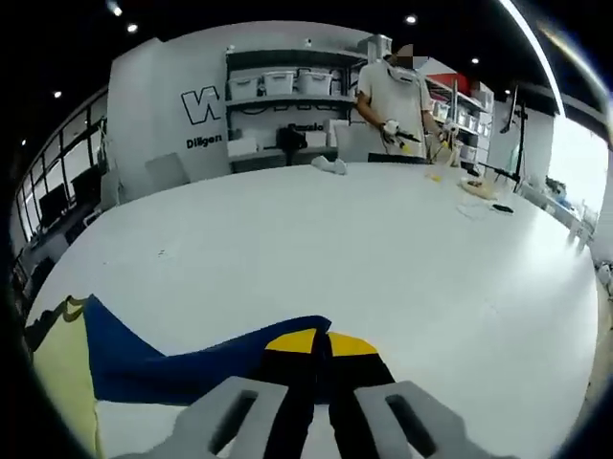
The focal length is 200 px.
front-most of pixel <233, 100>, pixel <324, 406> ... Pixel <324, 406>.
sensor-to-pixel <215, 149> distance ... 7 feet.
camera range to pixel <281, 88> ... 5 feet.
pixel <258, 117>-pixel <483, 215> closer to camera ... Pixel <483, 215>.
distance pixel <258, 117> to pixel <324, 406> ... 8 feet.
